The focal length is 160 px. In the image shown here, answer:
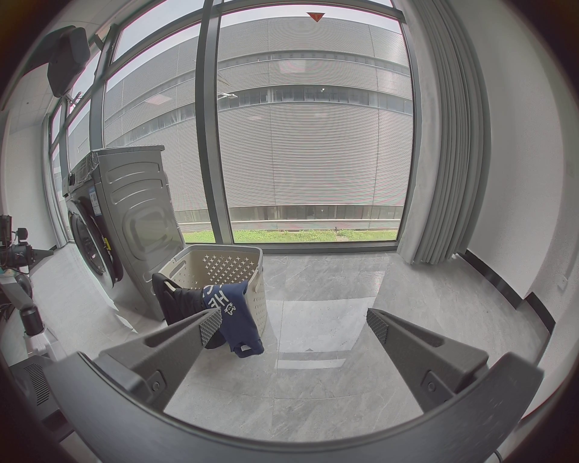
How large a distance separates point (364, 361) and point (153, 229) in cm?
108.6

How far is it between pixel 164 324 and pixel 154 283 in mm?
387

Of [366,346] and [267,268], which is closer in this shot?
[366,346]

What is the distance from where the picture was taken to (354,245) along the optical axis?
47.59 inches

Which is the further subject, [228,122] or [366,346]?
[228,122]

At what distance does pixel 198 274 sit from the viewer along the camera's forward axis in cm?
68.2

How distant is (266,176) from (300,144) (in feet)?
1.046

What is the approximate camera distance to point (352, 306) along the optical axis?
733mm

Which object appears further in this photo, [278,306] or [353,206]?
[353,206]

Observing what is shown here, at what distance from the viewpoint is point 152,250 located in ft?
1.955

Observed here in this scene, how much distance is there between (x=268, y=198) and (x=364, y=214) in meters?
0.749

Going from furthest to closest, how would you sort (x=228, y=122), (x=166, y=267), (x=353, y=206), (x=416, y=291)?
(x=353, y=206), (x=228, y=122), (x=416, y=291), (x=166, y=267)

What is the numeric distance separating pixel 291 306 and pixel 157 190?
2.942ft

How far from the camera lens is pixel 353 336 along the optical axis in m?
0.581

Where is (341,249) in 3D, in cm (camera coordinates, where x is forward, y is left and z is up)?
(119.2, -40.7, -14.2)

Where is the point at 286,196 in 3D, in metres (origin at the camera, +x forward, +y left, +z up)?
(1.122, 0.020, 0.255)

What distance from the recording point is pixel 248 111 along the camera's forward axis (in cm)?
87.1

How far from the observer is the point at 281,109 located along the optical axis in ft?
2.841

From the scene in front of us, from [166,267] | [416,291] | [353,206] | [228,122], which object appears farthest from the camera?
[353,206]

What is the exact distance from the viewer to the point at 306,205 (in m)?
1.146

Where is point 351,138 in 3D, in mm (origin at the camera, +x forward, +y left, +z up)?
(929, -421, 631)

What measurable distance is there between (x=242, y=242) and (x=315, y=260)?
62.0cm

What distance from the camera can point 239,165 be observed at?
1.032 metres
